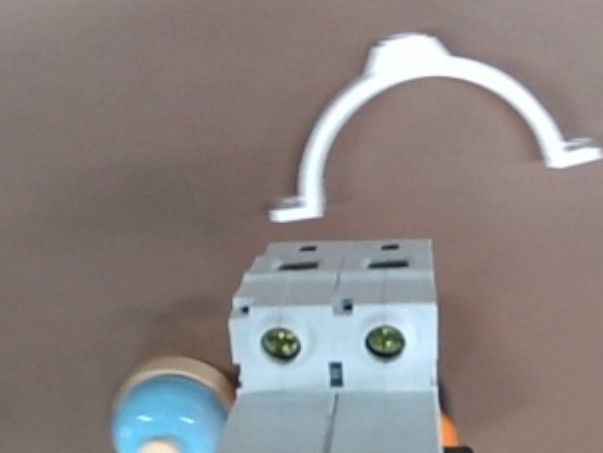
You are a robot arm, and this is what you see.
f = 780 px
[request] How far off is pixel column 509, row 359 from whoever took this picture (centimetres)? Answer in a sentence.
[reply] The distance between the lens and pixel column 509, row 359 is 40.3cm.
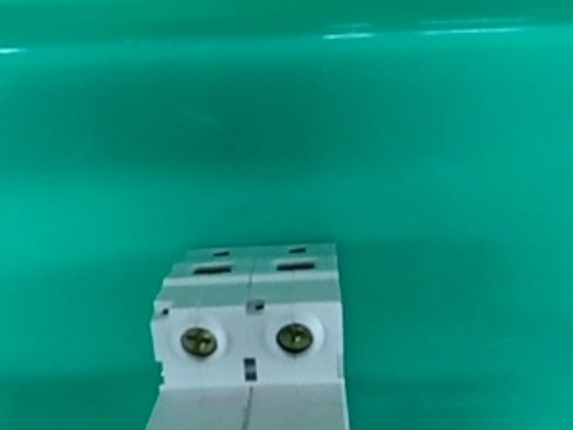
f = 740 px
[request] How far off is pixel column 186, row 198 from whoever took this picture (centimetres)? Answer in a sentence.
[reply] The distance between the lens and pixel column 186, row 198 is 17.5cm.
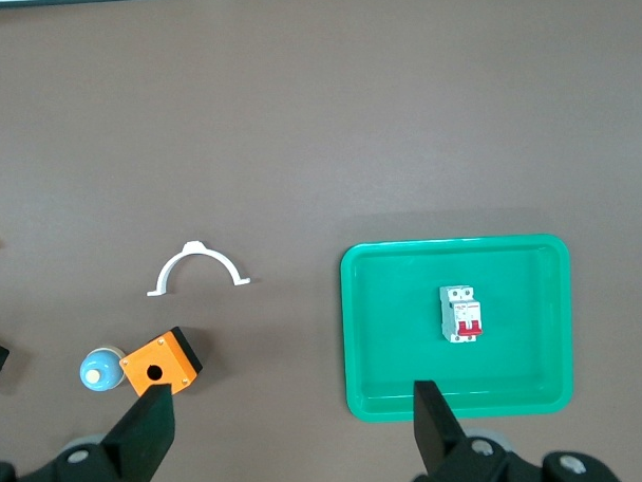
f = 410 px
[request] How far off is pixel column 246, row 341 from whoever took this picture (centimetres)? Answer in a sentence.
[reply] The distance between the lens and pixel column 246, row 341 is 61.8cm.
